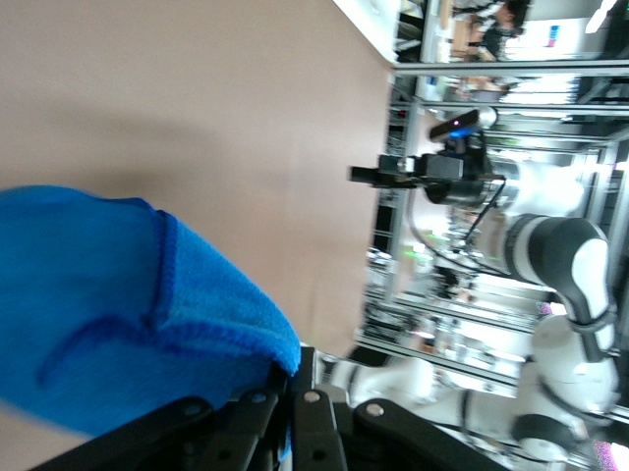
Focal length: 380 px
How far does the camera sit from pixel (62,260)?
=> 28.0 cm.
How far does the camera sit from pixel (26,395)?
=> 25.2 cm.
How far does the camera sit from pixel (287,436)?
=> 12.4 cm.
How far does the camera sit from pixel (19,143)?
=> 38.0 cm.
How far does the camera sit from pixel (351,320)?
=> 137.6 cm.
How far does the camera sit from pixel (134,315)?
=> 23.1 cm.
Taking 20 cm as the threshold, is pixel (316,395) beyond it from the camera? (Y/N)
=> N.
